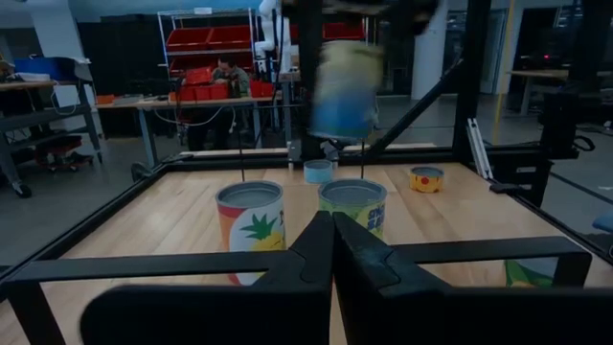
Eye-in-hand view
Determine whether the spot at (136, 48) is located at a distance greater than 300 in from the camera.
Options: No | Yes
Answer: No
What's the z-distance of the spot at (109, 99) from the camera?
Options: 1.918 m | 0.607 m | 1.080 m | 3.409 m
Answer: 3.409 m
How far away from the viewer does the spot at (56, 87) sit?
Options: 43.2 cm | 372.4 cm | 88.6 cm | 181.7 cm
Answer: 372.4 cm
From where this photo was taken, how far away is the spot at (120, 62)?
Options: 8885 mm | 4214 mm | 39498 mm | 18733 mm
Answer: 4214 mm
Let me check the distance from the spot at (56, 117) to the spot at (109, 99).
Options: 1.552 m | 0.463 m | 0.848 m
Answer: 0.848 m
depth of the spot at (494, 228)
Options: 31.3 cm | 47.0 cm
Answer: 47.0 cm
